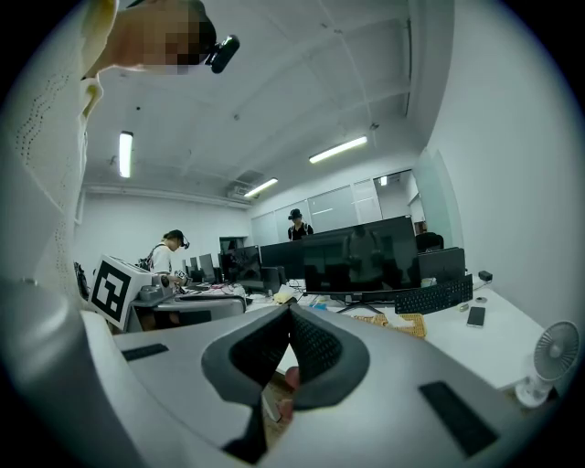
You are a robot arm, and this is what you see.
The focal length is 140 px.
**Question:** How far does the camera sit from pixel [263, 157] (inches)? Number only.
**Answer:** 126.5

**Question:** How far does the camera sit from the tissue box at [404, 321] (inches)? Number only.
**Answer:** 13.3

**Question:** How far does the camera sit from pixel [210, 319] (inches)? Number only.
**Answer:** 5.1

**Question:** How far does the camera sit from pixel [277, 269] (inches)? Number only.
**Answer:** 44.1

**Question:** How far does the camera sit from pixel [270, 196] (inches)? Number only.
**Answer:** 167.7

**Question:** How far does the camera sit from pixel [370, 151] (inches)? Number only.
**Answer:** 103.1

